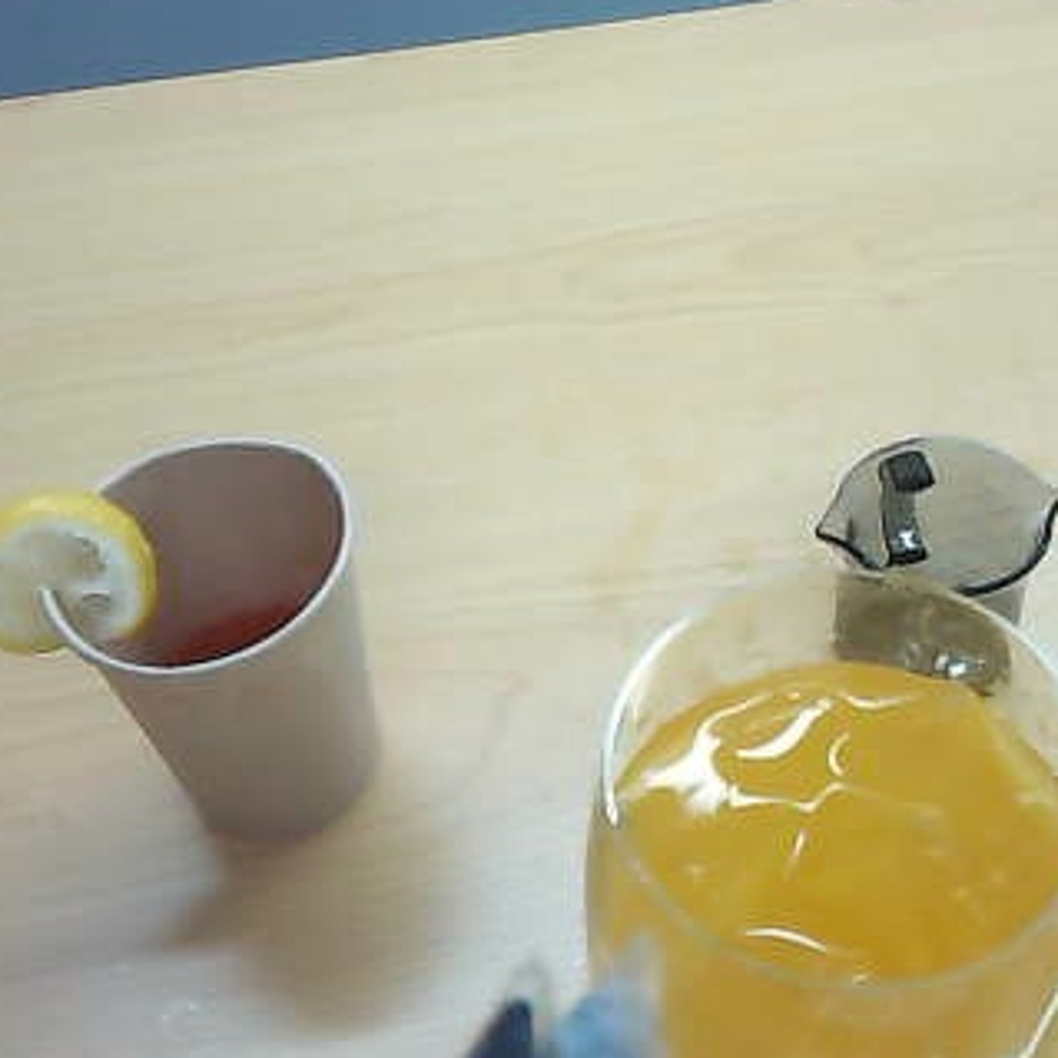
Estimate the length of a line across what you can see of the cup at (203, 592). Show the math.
Actual span ≈ 10.7 cm
Endpoints: (187, 447), (232, 835)
Apparent span = √((232 − 187)² + (835 − 447)²) = 391 px
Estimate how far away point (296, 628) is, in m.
0.354
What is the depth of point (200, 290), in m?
0.593
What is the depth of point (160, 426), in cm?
53.9
